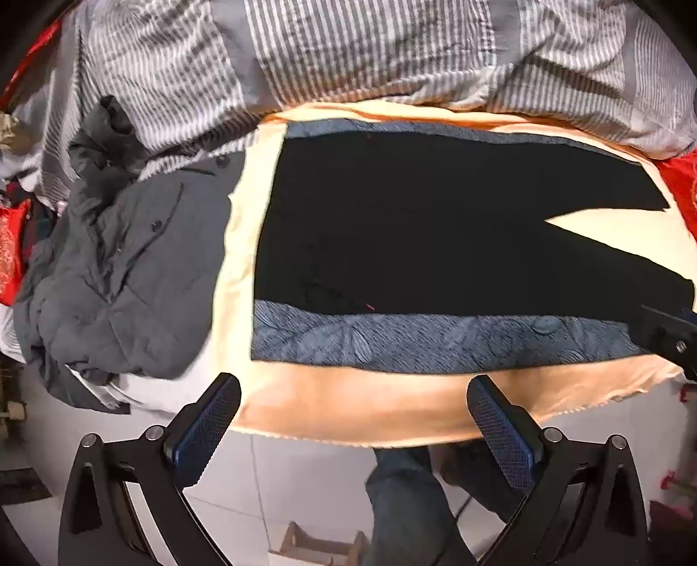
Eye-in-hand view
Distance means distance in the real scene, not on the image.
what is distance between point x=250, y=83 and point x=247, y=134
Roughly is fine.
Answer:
10 cm.
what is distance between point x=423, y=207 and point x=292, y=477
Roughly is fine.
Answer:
83 cm.
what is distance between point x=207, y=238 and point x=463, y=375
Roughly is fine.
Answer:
37 cm.
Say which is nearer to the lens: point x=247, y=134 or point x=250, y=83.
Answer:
Point x=250, y=83.
